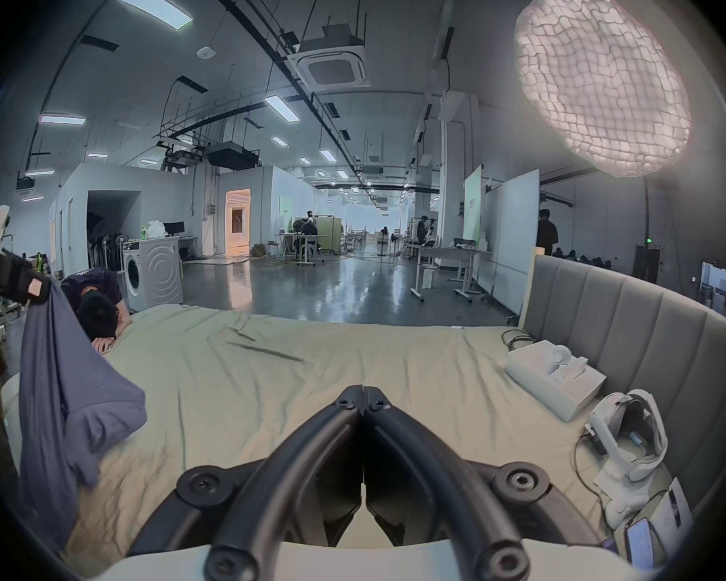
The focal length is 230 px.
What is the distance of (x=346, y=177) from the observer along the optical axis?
286.66 inches

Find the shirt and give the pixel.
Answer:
(62, 384)

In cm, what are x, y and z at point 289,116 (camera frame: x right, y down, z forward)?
(-158.8, -377.9, 389.1)

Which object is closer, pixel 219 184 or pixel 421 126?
pixel 421 126

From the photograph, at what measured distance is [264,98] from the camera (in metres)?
3.05

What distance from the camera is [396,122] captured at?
19.099ft

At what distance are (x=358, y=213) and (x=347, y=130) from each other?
9.474 feet

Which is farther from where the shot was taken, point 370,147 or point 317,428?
point 370,147

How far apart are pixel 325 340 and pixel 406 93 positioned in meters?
6.87

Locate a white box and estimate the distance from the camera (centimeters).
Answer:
(556, 376), 43.7 centimeters

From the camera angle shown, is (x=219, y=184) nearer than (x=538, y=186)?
No

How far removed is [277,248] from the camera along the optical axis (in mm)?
6453

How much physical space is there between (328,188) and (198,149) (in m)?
4.58

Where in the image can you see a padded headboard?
[628,317]

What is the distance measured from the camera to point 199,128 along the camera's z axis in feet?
15.33

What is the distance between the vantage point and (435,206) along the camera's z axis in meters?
6.95

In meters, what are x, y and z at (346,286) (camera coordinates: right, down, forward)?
(-0.266, -0.067, 3.783)

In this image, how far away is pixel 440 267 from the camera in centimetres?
577.7

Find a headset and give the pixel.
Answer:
(628, 435)

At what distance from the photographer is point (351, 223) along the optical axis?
711.4 cm
